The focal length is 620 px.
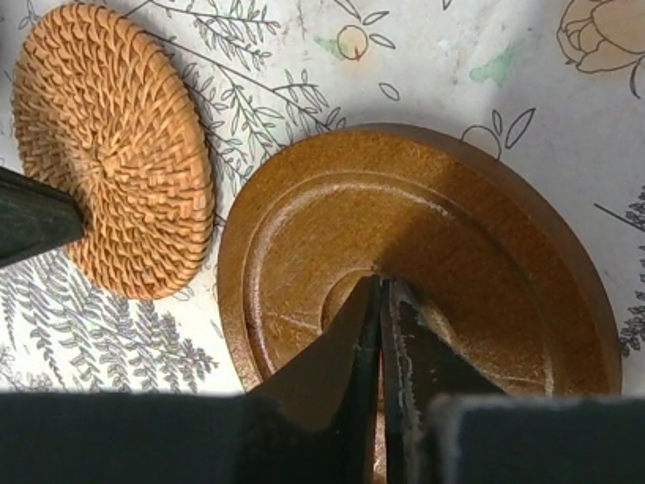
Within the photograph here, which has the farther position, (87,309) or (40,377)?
(40,377)

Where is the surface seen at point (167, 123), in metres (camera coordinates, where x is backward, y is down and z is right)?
(-0.177, -0.033, -0.043)

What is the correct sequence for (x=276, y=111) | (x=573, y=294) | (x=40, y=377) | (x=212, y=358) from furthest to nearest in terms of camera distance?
(x=40, y=377) → (x=212, y=358) → (x=276, y=111) → (x=573, y=294)

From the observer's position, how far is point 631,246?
116 mm

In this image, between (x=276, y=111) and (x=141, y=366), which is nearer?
(x=276, y=111)

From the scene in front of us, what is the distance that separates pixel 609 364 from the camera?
12.0 cm

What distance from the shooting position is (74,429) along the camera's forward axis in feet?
0.116

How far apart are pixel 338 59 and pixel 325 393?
0.296ft

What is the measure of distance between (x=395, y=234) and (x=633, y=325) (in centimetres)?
5.3

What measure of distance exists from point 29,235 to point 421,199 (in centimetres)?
14.2

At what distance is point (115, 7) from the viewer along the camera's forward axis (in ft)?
0.613

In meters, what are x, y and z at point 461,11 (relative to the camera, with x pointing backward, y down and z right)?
(-0.122, -0.047, 0.028)

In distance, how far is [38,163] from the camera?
0.229 meters

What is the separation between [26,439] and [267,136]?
0.136m

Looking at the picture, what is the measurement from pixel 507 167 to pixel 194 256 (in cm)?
10.2

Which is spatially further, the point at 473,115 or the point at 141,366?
the point at 141,366

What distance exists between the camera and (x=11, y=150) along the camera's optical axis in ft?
0.825

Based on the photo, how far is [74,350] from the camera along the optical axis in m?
0.271

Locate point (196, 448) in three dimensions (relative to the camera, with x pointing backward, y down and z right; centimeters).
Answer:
(-3.4, 1.1, -0.7)

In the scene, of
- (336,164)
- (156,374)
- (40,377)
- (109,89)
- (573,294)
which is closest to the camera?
(573,294)

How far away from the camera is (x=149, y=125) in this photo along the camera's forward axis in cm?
18.2

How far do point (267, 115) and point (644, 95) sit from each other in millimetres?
93

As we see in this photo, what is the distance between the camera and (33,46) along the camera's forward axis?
0.207m
